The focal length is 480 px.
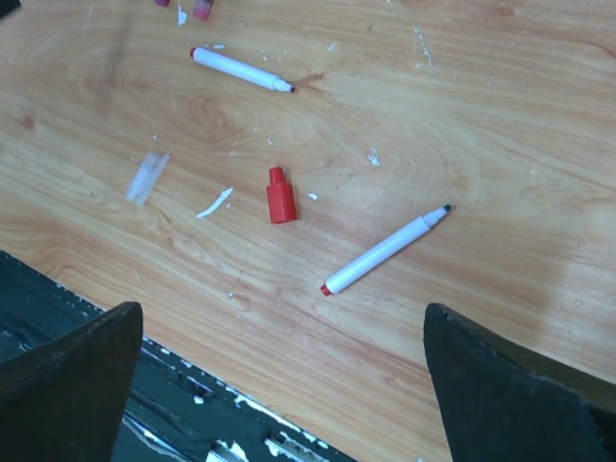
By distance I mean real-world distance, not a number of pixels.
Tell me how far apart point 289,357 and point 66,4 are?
1.101 feet

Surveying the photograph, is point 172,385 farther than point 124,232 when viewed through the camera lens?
No

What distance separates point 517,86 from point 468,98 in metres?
0.02

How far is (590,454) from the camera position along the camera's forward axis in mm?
69

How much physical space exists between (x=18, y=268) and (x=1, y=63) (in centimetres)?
18.6

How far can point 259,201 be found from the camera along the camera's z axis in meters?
0.31

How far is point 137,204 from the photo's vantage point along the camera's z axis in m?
0.35

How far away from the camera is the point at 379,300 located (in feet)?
0.90

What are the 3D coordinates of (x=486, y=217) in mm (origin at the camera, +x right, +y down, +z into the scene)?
(93, -7, 254)

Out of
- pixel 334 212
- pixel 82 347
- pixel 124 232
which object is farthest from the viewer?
pixel 124 232

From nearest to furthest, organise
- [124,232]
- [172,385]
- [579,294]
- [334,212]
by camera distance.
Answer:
[579,294]
[334,212]
[172,385]
[124,232]

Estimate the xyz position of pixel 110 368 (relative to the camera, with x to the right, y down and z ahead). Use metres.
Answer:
(-0.052, 0.036, 0.121)

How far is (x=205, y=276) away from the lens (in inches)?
12.72

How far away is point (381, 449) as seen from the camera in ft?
0.89

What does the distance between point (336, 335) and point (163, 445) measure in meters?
0.16

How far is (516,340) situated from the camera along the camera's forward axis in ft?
0.81

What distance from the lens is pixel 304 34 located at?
29.9 centimetres

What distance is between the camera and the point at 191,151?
331mm

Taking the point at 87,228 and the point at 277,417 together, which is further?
the point at 87,228

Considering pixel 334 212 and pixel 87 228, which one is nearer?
pixel 334 212

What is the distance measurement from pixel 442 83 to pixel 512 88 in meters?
0.04

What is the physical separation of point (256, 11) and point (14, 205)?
0.887ft

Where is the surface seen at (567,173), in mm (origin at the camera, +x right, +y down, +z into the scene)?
(128, -28, 240)
